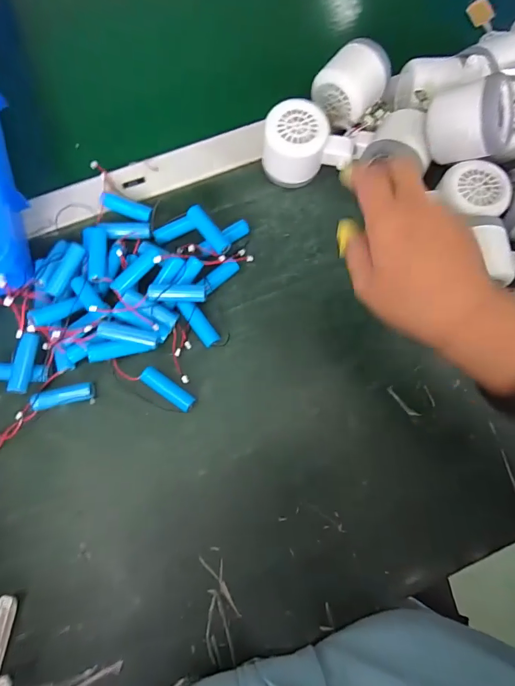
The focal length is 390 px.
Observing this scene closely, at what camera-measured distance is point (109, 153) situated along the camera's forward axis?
0.548 metres

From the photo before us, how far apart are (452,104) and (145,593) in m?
0.461

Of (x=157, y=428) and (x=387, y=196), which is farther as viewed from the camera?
(x=157, y=428)

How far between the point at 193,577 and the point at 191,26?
0.675m

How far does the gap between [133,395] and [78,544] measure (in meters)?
0.122

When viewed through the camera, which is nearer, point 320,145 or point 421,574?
point 421,574

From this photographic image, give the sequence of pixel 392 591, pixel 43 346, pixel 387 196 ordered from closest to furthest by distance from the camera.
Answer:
pixel 387 196, pixel 392 591, pixel 43 346

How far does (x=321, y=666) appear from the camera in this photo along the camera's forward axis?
252 millimetres

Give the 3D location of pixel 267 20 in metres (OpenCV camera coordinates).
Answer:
(0.015, -0.462, 0.553)

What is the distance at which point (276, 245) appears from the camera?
37.2cm

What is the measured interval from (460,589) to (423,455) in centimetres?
95.4

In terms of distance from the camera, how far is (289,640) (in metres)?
0.288

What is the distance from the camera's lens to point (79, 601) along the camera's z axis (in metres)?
0.297

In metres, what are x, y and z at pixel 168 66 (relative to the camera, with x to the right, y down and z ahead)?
(-0.128, -0.399, 0.557)

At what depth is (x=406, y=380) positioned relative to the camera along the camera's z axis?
33.7cm

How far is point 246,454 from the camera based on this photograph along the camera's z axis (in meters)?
0.325

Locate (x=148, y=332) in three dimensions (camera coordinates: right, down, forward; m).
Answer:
(-0.094, -0.009, 0.332)

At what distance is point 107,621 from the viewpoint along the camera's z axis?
295mm

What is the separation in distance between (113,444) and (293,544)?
16.9cm

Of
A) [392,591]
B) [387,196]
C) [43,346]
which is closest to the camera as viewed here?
[387,196]

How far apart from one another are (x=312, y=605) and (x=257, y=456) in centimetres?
11.7

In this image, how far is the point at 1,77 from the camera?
462 mm
